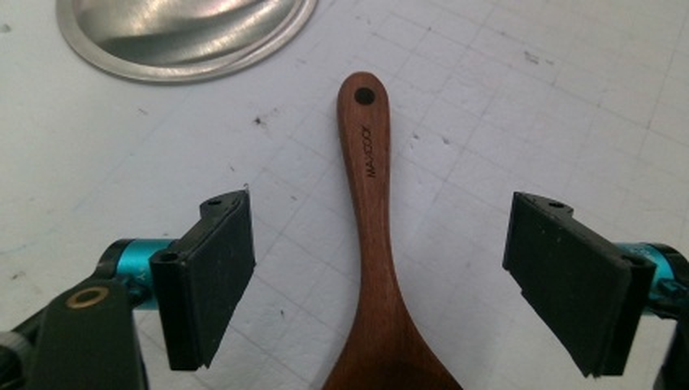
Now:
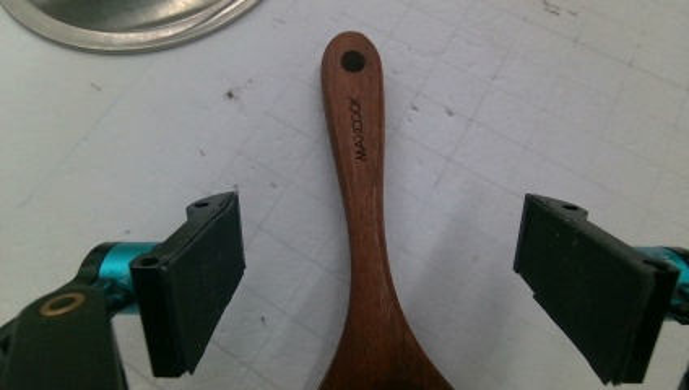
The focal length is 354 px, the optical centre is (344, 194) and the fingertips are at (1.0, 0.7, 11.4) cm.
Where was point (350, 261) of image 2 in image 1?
[360, 263]
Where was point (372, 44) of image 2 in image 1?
[381, 83]
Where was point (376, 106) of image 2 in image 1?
[383, 133]
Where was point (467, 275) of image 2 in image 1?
[461, 279]
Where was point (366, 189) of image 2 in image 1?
[375, 201]
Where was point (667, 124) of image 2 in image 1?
[630, 155]
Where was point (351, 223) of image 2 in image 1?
[362, 229]
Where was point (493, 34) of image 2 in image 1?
[482, 78]
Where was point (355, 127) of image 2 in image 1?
[366, 150]
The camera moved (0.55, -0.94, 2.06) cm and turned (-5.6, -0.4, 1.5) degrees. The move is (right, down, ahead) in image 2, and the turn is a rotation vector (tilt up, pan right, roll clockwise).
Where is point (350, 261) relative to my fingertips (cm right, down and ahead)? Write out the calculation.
In image 1: (360, 263)
Lens distortion: small
Corrected for the turn = (360, 263) rotated by (5.6, 0.4, -1.5) degrees = (364, 227)
Disparity in y = 227 - 261 = -34 px
Pixels from centre = 227 - 194 = 33 px
Depth = (focal length * move down - pixels from centre * move ahead) / disparity = (354 * (-0.94) - 33 * 2.06) / (-34) = (-332.76 - 67.98) / (-34) = -400.74 / (-34) = 11.8 cm
Right of the camera = (x - centre x) * depth / focal length = (350 - 344) * 11.8 / 354 = 0.2 cm
Down from the camera = (y - centre y) * depth / focal length = (261 - 194) * 11.8 / 354 = 2.2 cm
From the fingertips = (right, down, depth) - fingertips = (0.2, 2.2, 11.8) - (1.0, 0.7, 11.4) = (-0.8, 1.5, 0.4) cm
Between the fingers? maybe
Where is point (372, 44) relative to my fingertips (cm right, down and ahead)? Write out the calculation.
In image 1: (381, 83)
Lens distortion: small
Corrected for the turn = (381, 83) rotated by (5.6, 0.4, -1.5) degrees = (381, 43)
Disparity in x = 381 - 372 = 9 px, too small to triangulate
Depth ≈ 13.8 cm
Right of the camera = (x - centre x) * depth / focal length = (372 - 344) * 13.8 / 354 = 1.1 cm
Down from the camera = (y - centre y) * depth / focal length = (44 - 194) * 13.8 / 354 = -5.8 cm
From the fingertips = (right, down, depth) - fingertips = (1.1, -5.8, 13.8) - (1.0, 0.7, 11.4) = (0.1, -6.5, 2.4) cm
Between the fingers? no
